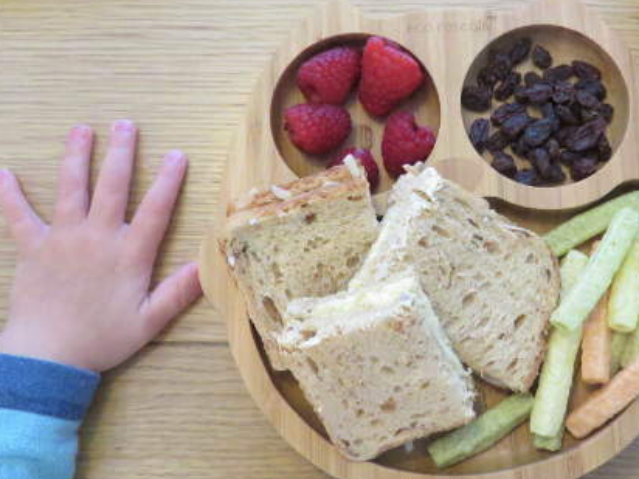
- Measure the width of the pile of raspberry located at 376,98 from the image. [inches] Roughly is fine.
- approximately 2in
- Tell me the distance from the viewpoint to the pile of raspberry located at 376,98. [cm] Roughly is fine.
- approximately 39cm
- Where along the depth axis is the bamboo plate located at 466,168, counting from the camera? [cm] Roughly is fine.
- approximately 38cm
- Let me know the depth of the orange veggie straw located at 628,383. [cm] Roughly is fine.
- approximately 36cm
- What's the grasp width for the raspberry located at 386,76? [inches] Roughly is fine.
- approximately 1in
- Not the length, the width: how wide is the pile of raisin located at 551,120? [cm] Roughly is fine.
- approximately 6cm
